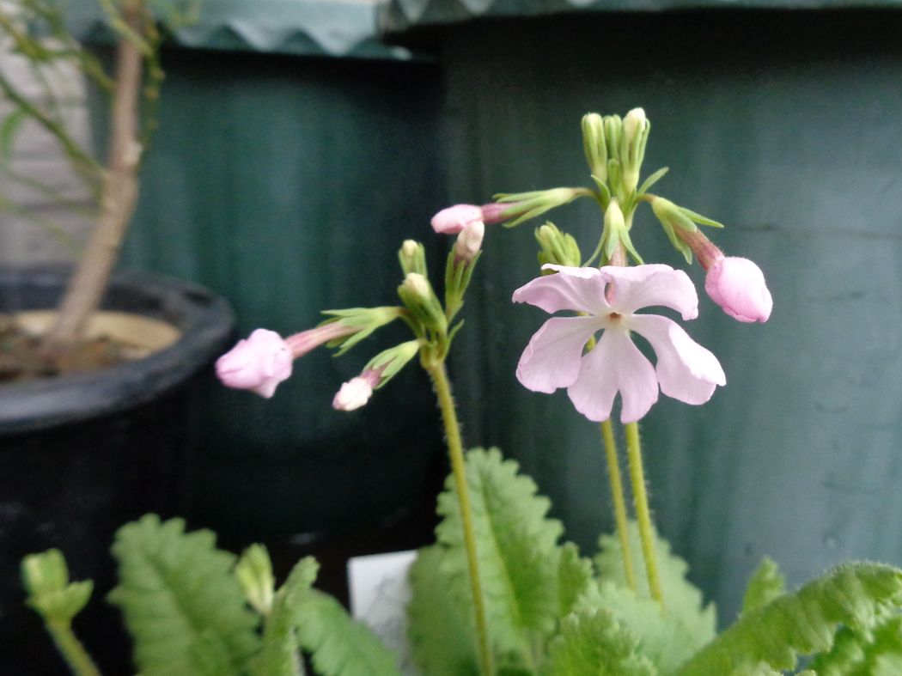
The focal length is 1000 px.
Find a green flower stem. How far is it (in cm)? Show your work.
Location: (642, 510)
Opposite edges: (630, 423), (662, 609)
Span in pixels = √((662 − 630)² + (609 − 423)²) = 189 px
Physical span ≈ 2.9 cm
Distance = focal length × physical span / span in pixels = 1000 × 2.9 / 189 = 15.3 cm
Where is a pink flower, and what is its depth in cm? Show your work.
Location: (616, 342)
Opposite edges: (513, 299), (719, 365)
Span in pixels = √((719 − 513)² + (365 − 299)²) = 216 px
Physical span ≈ 3.0 cm
Distance = focal length × physical span / span in pixels = 1000 × 3.0 / 216 = 13.9 cm
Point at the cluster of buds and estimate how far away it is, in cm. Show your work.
Location: (359, 324)
Opposite edges: (225, 386), (479, 253)
Span in pixels = √((479 − 225)² + (386 − 253)²) = 287 px
Physical span ≈ 4.2 cm
Distance = focal length × physical span / span in pixels = 1000 × 4.2 / 287 = 14.6 cm
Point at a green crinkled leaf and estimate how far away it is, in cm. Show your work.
Location: (503, 551)
Opposite edges: (479, 448), (531, 665)
Span in pixels = √((531 − 479)² + (665 − 448)²) = 223 px
Physical span ≈ 4.2 cm
Distance = focal length × physical span / span in pixels = 1000 × 4.2 / 223 = 18.8 cm
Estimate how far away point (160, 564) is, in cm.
19.3
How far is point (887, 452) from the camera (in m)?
0.19
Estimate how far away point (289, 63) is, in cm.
28.3
